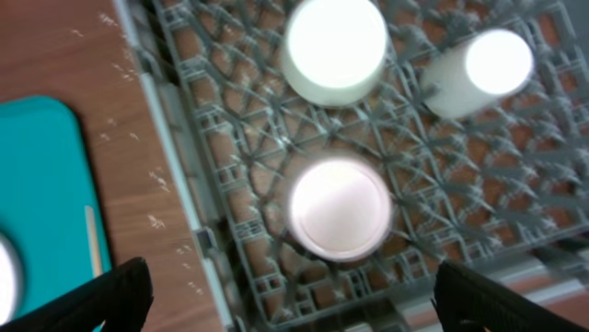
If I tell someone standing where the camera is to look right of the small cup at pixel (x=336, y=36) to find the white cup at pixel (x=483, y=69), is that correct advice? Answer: Yes.
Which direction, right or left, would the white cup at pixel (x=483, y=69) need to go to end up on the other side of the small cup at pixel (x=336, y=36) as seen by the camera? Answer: Left.
